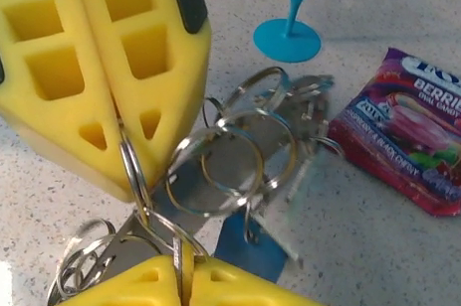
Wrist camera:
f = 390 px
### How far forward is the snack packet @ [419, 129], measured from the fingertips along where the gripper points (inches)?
8.8 inches.

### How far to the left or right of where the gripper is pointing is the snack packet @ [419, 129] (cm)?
Right: 19.7 centimetres.

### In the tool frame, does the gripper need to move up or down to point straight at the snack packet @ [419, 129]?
Down.

